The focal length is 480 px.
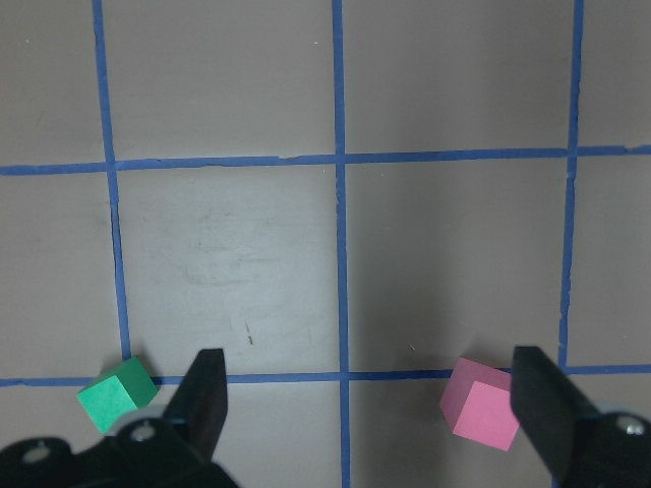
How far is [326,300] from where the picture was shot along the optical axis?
513 millimetres

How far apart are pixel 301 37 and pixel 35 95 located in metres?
0.277

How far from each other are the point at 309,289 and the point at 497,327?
0.209 metres

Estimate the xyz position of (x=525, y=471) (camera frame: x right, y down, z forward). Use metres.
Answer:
(0.219, 0.262, 0.543)

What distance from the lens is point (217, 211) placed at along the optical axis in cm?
49.9

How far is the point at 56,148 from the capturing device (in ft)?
1.608

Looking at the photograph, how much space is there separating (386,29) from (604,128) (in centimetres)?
24.5

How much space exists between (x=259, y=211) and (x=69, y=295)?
22.7 cm

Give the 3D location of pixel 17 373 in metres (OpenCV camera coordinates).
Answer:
(-0.352, 0.147, 0.527)

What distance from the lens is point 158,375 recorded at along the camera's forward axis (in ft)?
1.729

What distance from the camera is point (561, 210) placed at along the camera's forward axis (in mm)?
498

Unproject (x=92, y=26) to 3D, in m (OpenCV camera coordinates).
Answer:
(-0.241, -0.215, 0.472)

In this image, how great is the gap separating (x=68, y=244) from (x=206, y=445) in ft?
1.508

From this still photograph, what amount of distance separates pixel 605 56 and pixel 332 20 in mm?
276

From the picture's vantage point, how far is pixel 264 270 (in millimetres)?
509

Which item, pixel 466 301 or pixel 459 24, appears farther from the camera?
pixel 466 301

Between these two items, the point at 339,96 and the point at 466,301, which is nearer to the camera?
the point at 339,96

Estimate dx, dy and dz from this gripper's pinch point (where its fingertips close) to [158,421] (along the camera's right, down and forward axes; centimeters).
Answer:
(-5.0, 0.1, -5.5)

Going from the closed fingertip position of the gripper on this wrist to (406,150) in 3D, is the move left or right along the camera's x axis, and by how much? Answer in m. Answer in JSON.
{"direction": "right", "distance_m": 0.063}

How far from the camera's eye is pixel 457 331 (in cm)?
51.8

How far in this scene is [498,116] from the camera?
1.587 feet

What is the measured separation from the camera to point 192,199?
49.8 centimetres

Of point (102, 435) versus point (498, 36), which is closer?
point (498, 36)

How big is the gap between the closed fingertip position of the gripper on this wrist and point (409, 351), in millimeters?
378

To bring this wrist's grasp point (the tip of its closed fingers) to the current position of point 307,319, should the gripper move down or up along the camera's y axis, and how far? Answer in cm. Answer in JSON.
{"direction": "down", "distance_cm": 4.6}
